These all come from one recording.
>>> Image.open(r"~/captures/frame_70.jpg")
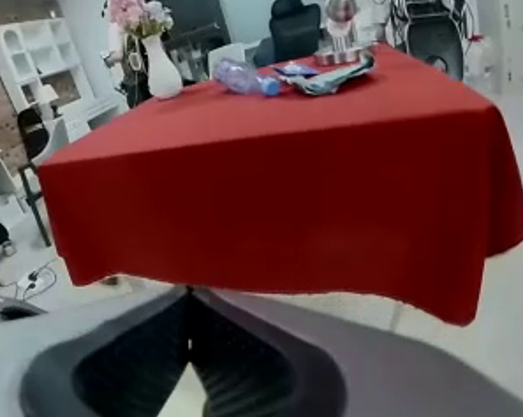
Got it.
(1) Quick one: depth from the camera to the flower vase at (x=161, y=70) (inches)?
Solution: 27.4
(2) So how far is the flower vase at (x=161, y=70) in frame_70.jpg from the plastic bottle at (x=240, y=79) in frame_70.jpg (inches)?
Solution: 14.0
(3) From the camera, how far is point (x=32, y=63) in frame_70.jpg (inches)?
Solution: 73.0
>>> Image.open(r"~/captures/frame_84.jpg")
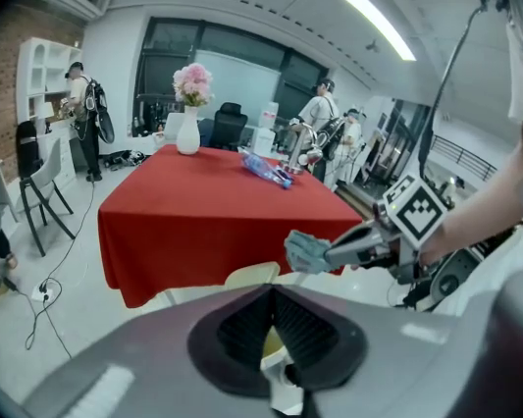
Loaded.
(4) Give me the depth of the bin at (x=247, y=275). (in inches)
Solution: 16.9
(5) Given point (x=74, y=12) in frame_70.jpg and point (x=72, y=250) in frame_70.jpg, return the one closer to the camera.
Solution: point (x=72, y=250) in frame_70.jpg
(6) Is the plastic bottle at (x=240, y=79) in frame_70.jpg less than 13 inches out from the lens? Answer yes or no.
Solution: no
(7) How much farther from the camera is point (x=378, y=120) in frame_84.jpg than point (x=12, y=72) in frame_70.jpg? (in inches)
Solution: 56.0
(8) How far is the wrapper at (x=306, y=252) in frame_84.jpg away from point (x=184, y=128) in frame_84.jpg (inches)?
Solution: 25.5
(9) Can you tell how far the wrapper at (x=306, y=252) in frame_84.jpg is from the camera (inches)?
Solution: 10.0
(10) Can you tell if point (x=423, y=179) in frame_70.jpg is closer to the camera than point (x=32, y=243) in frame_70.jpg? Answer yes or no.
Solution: yes
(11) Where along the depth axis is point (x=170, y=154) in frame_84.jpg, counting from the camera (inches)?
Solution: 22.0
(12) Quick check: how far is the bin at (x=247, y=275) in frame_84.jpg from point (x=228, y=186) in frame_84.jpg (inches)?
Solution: 10.9
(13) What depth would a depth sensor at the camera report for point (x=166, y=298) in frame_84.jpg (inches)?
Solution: 19.8
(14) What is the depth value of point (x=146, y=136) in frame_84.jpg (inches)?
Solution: 82.9
